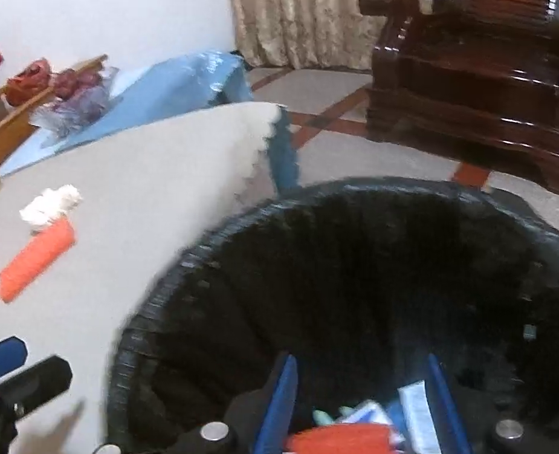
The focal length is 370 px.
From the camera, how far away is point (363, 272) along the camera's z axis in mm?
319

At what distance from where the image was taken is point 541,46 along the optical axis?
1.13 m

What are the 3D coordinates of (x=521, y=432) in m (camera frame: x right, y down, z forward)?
(0.051, 0.045, 0.059)

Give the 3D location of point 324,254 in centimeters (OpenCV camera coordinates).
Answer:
(3.8, 2.3, 31.5)

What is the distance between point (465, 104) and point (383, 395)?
3.352 ft

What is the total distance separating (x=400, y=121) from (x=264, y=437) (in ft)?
4.37

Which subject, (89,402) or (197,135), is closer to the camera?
(89,402)

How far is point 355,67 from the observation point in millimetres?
2161

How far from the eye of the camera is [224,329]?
0.29 metres

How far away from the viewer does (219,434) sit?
0.244 ft

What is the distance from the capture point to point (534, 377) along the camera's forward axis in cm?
21.2

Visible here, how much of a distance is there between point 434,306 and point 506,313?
0.07 m

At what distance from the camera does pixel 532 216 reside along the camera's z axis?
0.746 feet

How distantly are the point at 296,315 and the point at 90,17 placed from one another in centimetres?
215.8

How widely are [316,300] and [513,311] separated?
0.569 feet

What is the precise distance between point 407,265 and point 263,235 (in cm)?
12.4

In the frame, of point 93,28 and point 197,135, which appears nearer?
point 197,135

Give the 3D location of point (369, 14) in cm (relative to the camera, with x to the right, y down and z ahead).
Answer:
(27.2, -75.4, 112.8)

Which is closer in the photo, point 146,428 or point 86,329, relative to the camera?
point 146,428

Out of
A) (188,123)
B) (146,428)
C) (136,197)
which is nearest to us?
(146,428)

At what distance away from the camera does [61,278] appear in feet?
1.21

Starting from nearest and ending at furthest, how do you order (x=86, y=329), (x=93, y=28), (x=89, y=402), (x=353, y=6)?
1. (x=89, y=402)
2. (x=86, y=329)
3. (x=93, y=28)
4. (x=353, y=6)

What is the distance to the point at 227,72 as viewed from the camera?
3.494 feet
